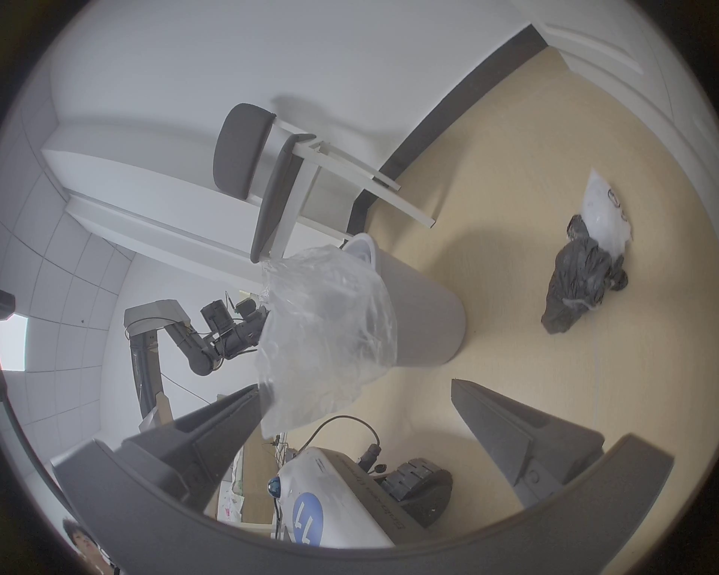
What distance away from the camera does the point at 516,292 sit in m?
0.278

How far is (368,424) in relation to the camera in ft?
1.631

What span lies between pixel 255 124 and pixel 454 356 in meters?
0.962

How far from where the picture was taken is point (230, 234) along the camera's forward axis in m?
1.076

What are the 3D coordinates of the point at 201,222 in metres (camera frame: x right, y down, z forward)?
(-0.993, -0.414, 0.972)

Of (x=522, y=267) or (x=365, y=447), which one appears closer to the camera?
(x=522, y=267)

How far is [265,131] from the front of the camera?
56.1 cm

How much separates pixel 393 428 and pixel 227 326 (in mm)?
465

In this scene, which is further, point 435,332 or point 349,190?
point 349,190

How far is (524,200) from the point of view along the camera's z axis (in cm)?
28.9

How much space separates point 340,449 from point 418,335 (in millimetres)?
596

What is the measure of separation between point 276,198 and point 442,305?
1.434ft

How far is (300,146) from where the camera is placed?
1.188 ft

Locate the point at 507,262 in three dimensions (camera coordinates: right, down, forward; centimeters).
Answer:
(27.4, -4.8, 30.5)

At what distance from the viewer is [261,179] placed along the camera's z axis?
800mm

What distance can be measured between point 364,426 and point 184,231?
1.652m

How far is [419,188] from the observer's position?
0.650m

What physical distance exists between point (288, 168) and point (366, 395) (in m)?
0.661

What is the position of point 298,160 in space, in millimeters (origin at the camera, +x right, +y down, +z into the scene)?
(-144, -299, 394)

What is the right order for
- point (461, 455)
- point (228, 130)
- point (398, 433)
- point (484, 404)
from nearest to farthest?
1. point (484, 404)
2. point (461, 455)
3. point (398, 433)
4. point (228, 130)

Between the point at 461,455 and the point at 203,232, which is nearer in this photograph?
the point at 461,455

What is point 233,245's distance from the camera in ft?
3.988

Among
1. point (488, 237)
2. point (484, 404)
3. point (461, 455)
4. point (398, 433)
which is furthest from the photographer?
point (398, 433)
